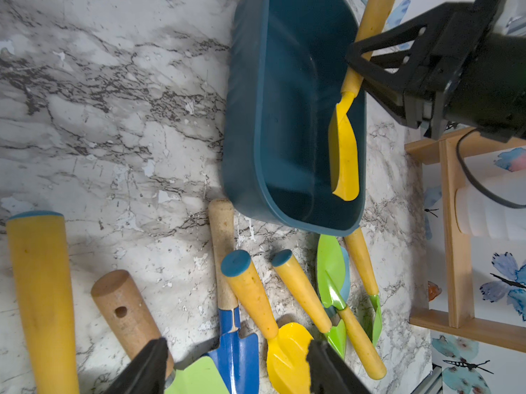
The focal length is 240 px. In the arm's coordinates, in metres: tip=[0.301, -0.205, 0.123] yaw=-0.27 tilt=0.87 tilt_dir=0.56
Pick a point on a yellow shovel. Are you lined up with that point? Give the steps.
Yellow shovel: pixel (341, 133)
Going straight down, the gripper lands at: (144, 303)
Gap right in the image ≈ 0.156 m
Gap up in the image ≈ 0.143 m
Image right, in the arm's axes = (cos(yaw), sin(yaw)) = (cos(-0.27), sin(-0.27)) = (0.964, -0.267)
Image up, in the arm's axes = (-sin(yaw), cos(yaw)) = (0.267, 0.964)
Move = gap right · image right + gap up · image up = 0.156 · (0.964, -0.267) + 0.143 · (0.267, 0.964) = (0.189, 0.096) m
New position = tip + move = (0.301, -0.205) + (0.189, 0.096) = (0.490, -0.109) m
Distance to move = √(0.189² + 0.096²) = 0.212 m
Lined up (within 0.02 m)? 0.212 ≥ 0.02, so no
